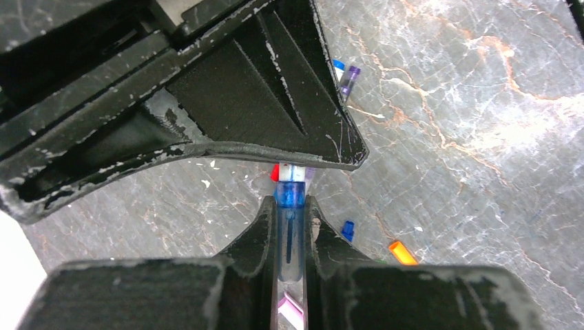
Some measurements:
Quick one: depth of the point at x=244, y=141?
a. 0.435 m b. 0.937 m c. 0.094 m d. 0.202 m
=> c. 0.094 m
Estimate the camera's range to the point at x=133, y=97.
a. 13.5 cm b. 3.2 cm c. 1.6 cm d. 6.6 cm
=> d. 6.6 cm
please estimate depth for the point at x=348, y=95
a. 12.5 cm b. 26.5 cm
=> b. 26.5 cm
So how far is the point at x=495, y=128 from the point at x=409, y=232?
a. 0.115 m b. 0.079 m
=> a. 0.115 m
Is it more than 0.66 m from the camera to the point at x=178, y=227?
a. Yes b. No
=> b. No
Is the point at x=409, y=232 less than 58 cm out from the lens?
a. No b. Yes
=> b. Yes
